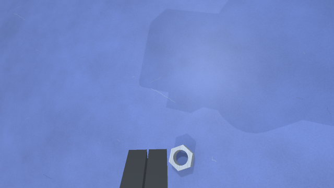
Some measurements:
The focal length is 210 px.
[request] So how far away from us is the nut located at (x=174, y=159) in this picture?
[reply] Approx. 15.6 centimetres.
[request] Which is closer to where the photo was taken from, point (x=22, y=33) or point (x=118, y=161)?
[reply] Point (x=118, y=161).
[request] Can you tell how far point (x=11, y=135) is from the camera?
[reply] Approx. 21.4 centimetres.
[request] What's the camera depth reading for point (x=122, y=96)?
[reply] Approx. 19.1 centimetres.
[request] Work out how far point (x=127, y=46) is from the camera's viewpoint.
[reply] Approx. 20.5 centimetres.
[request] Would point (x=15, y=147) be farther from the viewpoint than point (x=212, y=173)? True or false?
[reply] True.
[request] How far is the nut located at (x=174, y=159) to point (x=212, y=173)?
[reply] Approx. 2.9 centimetres.
